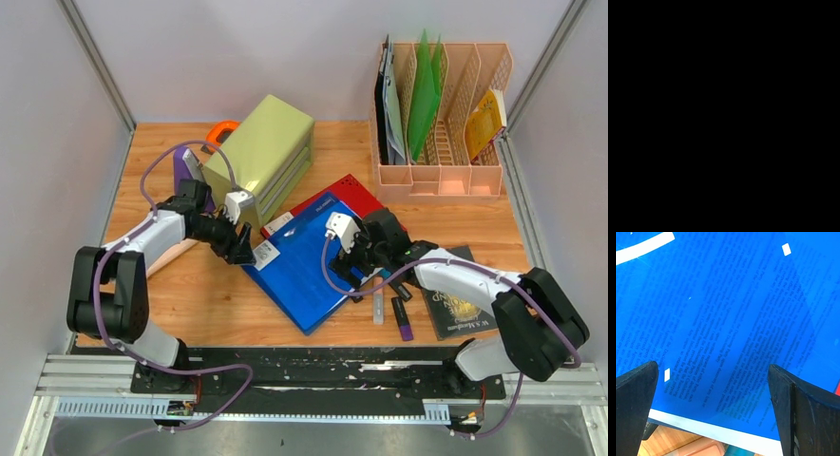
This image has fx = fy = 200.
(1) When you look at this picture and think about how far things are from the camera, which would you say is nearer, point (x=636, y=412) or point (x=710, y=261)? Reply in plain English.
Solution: The closer one is point (x=636, y=412).
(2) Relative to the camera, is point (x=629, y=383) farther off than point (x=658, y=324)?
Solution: No
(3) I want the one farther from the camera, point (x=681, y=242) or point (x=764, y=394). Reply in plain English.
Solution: Point (x=764, y=394) lies farther out.
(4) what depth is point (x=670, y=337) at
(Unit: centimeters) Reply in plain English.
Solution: Maybe 16.0 centimetres.
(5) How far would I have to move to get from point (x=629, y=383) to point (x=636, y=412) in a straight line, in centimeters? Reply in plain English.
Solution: Somewhere around 2.0 centimetres.
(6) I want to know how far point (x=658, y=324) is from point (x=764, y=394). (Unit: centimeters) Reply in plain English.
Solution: 11.0 centimetres or so.
